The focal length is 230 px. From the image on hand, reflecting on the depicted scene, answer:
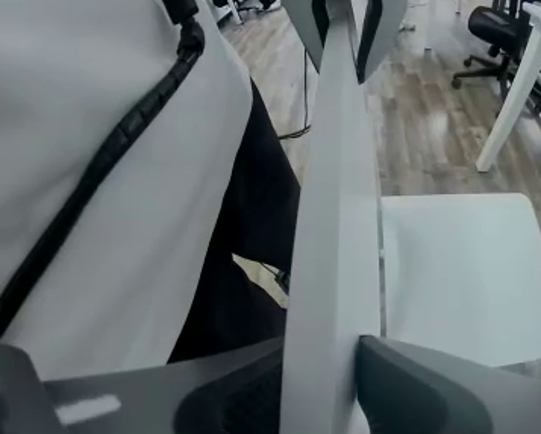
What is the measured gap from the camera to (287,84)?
5.551 feet

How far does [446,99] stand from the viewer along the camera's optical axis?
1.061 m

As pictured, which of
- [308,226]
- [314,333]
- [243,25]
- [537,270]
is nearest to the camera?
[314,333]

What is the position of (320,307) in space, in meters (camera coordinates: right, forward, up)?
(0.017, 0.079, -0.033)

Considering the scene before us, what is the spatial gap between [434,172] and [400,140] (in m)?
0.267

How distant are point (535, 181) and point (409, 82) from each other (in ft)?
3.369

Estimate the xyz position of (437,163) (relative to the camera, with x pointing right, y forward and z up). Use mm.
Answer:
(794, 908, 280)

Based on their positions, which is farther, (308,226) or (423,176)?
(423,176)

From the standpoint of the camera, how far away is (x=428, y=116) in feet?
3.466

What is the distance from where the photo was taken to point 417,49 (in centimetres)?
140.6

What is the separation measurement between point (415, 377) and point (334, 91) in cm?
14.1

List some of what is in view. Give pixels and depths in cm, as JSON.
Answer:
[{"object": "seat", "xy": [470, 273], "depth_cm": 33.1}]

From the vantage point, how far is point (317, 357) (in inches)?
2.74

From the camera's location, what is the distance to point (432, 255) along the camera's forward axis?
1.248ft

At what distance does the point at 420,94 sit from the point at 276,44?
1.767 m

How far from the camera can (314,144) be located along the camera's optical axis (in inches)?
4.36

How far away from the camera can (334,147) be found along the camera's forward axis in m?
0.107

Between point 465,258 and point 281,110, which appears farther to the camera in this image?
point 281,110
